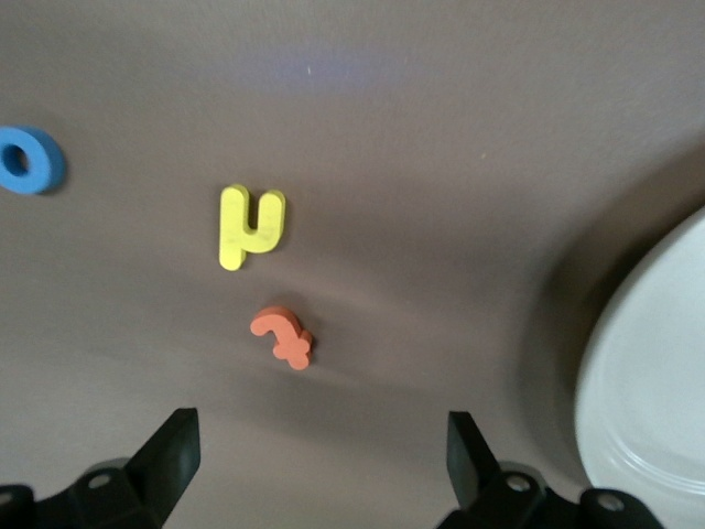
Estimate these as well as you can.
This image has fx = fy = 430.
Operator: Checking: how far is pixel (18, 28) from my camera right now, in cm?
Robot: 14.8 cm
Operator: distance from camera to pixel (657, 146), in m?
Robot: 0.156 m
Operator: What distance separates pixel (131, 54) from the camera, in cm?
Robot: 15.0 cm
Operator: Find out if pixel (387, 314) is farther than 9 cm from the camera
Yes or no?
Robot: yes
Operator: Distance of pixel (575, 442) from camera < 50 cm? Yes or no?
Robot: yes
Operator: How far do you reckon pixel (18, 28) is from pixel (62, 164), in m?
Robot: 0.046 m
